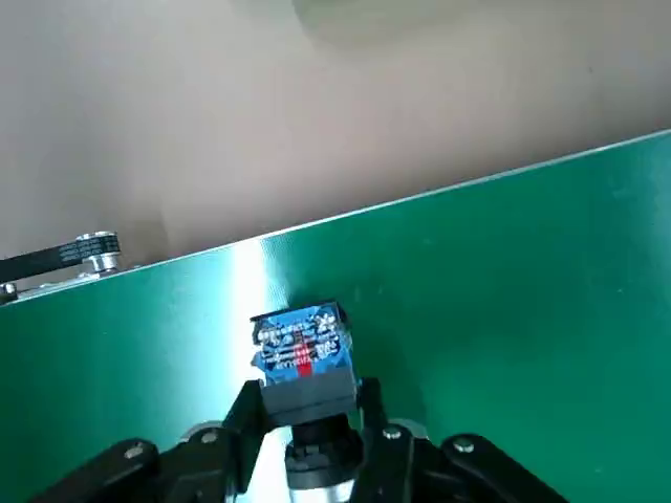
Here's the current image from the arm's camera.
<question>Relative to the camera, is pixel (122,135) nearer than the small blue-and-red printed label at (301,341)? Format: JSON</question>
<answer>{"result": false}</answer>
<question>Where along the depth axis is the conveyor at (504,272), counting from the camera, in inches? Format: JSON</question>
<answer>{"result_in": 6.3}</answer>
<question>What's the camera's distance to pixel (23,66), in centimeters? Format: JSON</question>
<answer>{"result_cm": 27.4}</answer>
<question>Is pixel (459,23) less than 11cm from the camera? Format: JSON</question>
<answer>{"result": false}</answer>
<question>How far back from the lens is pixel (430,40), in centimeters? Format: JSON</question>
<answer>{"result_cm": 22.5}</answer>
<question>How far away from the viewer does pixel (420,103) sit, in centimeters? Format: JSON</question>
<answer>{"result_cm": 22.9}</answer>
